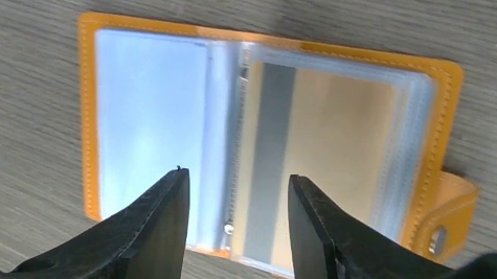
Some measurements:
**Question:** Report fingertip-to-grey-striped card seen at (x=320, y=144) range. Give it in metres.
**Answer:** 0.044 m

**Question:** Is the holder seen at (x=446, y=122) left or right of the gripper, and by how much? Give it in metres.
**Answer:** 0.076 m to the right

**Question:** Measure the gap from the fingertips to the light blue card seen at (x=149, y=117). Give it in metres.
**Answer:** 0.067 m

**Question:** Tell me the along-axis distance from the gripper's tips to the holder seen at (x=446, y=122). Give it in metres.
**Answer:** 0.025 m

